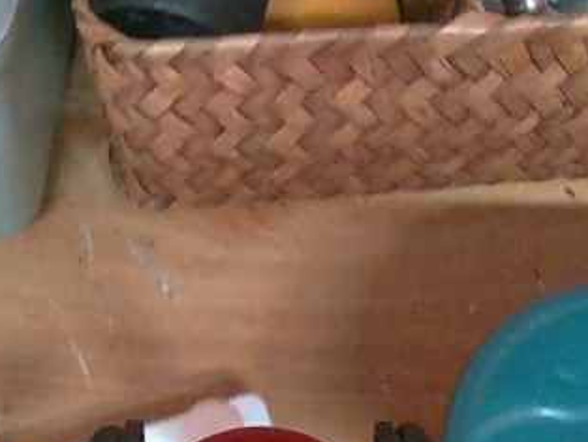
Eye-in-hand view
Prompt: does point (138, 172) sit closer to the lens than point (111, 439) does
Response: no

